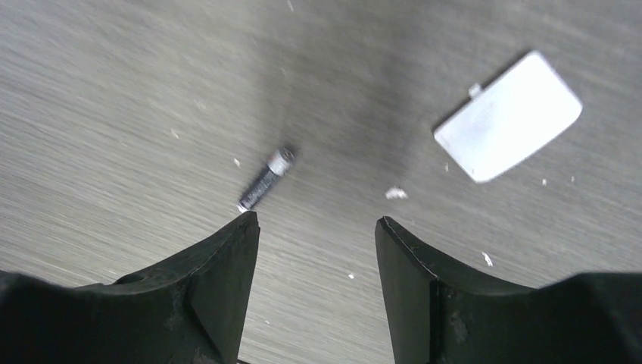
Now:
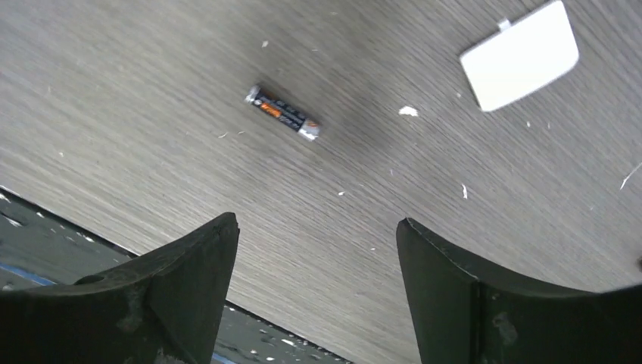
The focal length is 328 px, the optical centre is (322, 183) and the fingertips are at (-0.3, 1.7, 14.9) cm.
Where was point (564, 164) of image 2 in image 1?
[610, 214]
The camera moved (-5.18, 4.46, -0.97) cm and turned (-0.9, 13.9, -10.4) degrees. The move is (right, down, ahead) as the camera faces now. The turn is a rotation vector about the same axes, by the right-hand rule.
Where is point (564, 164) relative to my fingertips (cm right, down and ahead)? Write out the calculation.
Same point in image 1: (610, 214)
Lens distortion: small
Without the rotation = (610, 214) rotated by (0.9, -13.9, 10.4) degrees = (484, 242)
Disparity in x = 484 − 564 = -80 px
Pixels from centre = 484 − 322 = 162 px
Depth = (focal length × move right − pixels from centre × move ahead) ÷ disparity = (328 × (-5.18) − 162 × (-0.97)) ÷ (-80) = (-1699.04 − (-157.14)) ÷ (-80) = -1541.9 ÷ (-80) = 19.3 cm
Right of the camera = (x − centre x) × depth ÷ focal length = (564 − 322) × 19.3 ÷ 328 = 14.2 cm
Down from the camera = (y − centre y) × depth ÷ focal length = (164 − 183) × 19.3 ÷ 328 = -1.1 cm
From the fingertips = (right, down, depth) − fingertips = (14.2, -1.1, 19.3) − (-0.3, 1.7, 14.9) = (14.5, -2.8, 4.4) cm
Would the fingertips close on that exact spot? no
